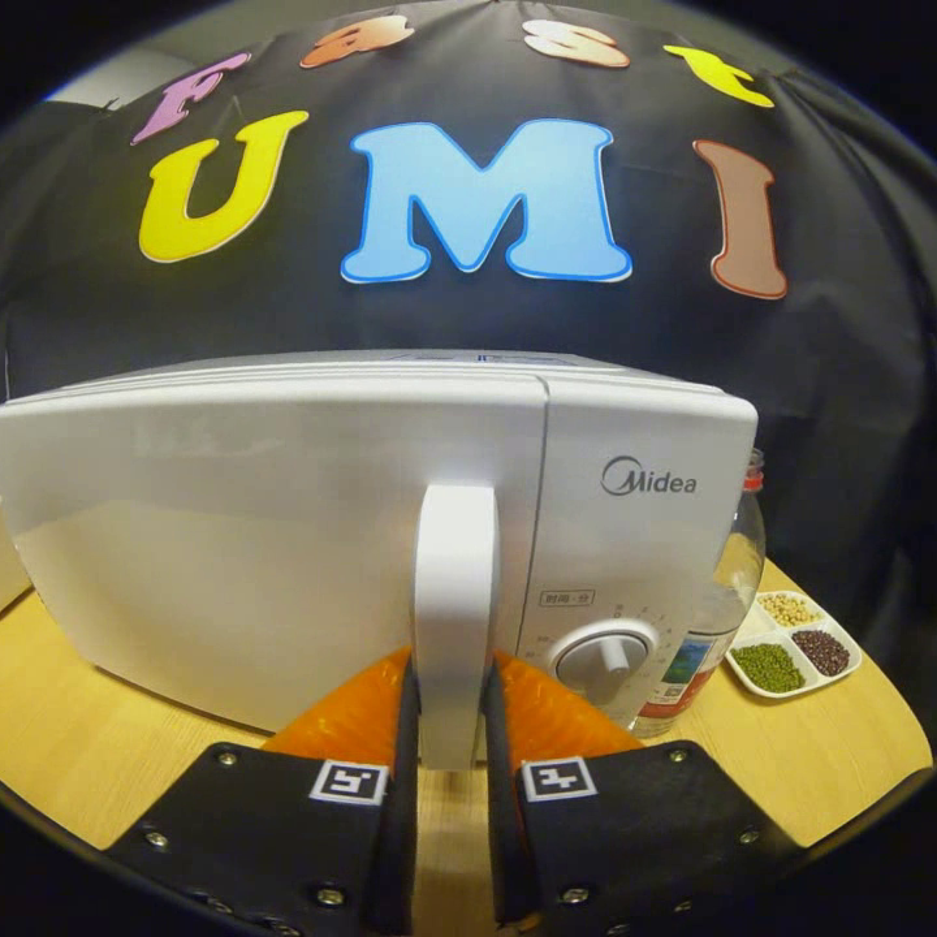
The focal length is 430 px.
Suppose someone mistakenly exchanged the positions of the tall white vertical handle at pixel (x=456, y=613) and the round dial at pixel (x=607, y=656). Would the round dial at pixel (x=607, y=656) end up on the right or left of the tall white vertical handle at pixel (x=456, y=613) from this camera's view?
Left
An arrow in the image starts at the round dial at pixel (x=607, y=656) and ends at the tall white vertical handle at pixel (x=456, y=613). Ignoring vertical movement, which way does it point, right or left?
Left
If the white divided dish at pixel (x=793, y=648) were knocked straight sideways toward the farther of the photo's left and right edges, which edge would it head for, right or left?
Left
